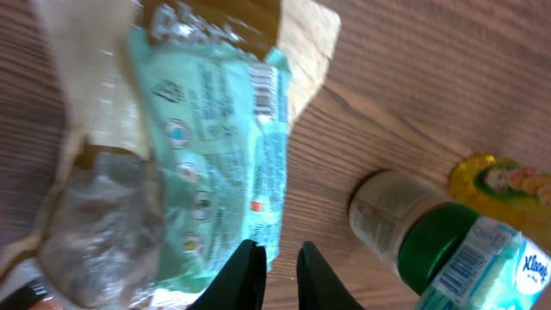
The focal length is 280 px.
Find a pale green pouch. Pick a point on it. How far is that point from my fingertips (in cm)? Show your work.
Where the fingertips would meet: at (273, 254), depth ≈ 9.5 cm
Pale green pouch: at (215, 91), depth ≈ 12.1 cm
Forward = object depth - fingertip depth = 12.1 - 9.5 = 2.6 cm
Right of the fingertips ≈ -2.5 cm
Down from the fingertips ≈ -6.1 cm
Straight-line distance = √(forward² + right² + down²) = √(2.6² + (-2.5)² + (-6.1)²) = 7.1 cm
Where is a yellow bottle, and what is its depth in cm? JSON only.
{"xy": [504, 188], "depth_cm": 22.6}
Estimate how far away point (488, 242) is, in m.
0.142
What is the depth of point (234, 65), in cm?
12.7
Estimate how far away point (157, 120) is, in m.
0.112
